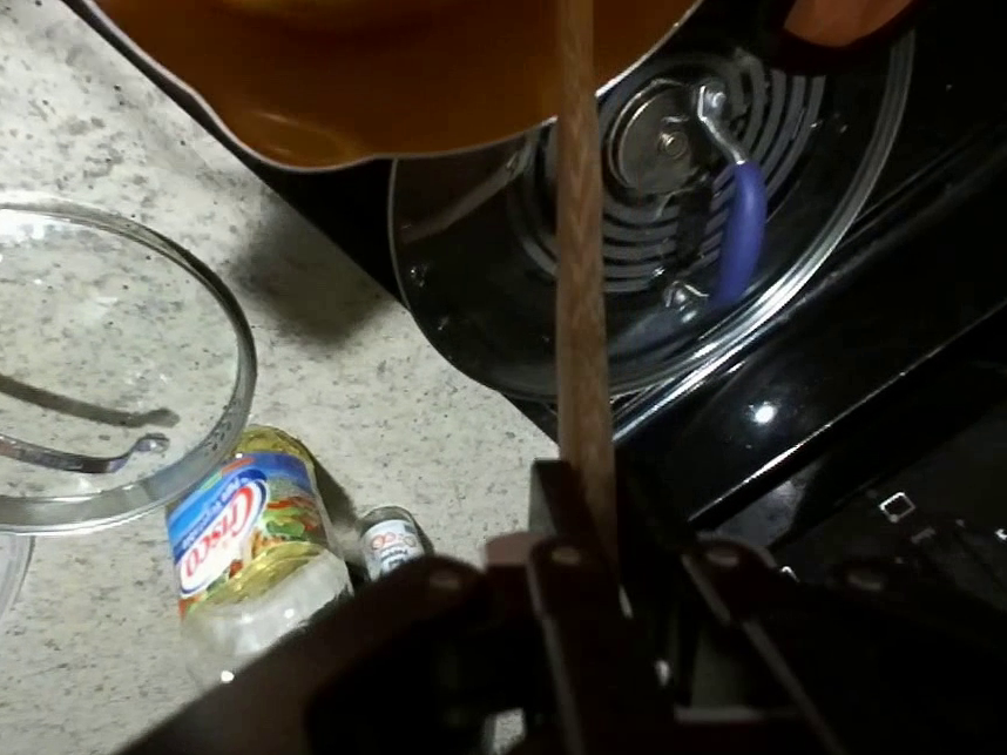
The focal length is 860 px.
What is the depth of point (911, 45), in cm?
46.9
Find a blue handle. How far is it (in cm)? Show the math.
Position in the image: (750, 197)
Edges: (733, 303), (753, 163)
Span in the image = √((753 − 733)² + (303 − 163)²) = 141 px
Actual span ≈ 6.9 cm
Depth = focal length × actual span ÷ span in the image = 860 × 6.9 ÷ 141 = 42.1 cm
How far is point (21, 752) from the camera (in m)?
0.738
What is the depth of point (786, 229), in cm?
53.3
